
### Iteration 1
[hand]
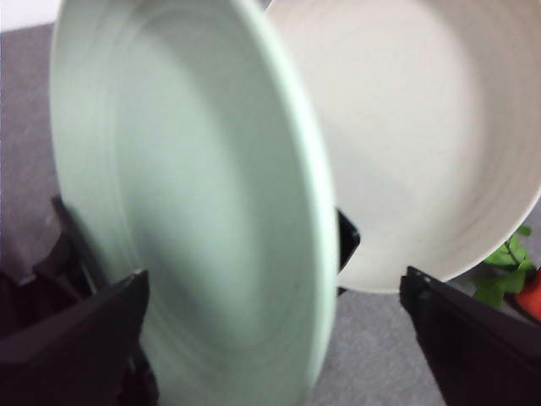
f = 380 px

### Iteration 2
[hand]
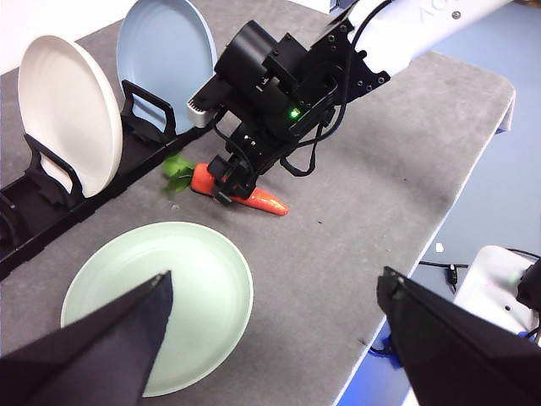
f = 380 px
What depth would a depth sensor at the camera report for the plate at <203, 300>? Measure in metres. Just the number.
0.438
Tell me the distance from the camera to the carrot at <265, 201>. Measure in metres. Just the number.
0.513
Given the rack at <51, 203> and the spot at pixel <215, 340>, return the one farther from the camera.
rack at <51, 203>
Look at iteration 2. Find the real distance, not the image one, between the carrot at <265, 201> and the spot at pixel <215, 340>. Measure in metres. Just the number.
0.188
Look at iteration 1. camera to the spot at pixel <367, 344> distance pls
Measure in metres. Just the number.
0.259
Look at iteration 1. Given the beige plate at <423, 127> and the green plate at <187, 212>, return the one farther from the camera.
beige plate
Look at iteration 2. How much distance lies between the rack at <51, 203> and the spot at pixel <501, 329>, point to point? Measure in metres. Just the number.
0.545
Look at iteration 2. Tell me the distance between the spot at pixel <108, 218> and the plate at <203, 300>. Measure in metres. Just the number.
0.186
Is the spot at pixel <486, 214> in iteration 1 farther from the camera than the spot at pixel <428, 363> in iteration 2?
yep
